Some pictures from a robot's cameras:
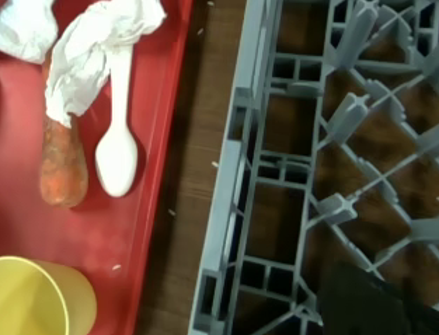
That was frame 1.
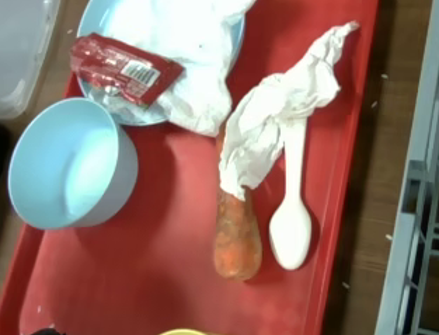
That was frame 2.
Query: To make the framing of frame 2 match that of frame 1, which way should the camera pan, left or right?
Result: Right
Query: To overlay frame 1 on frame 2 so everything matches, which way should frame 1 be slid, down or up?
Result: Down
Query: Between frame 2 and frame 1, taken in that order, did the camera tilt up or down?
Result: Down
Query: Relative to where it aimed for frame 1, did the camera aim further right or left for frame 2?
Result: Left
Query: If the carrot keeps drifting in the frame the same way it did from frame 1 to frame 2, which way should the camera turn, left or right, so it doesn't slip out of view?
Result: Right
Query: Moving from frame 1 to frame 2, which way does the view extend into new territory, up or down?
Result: Up
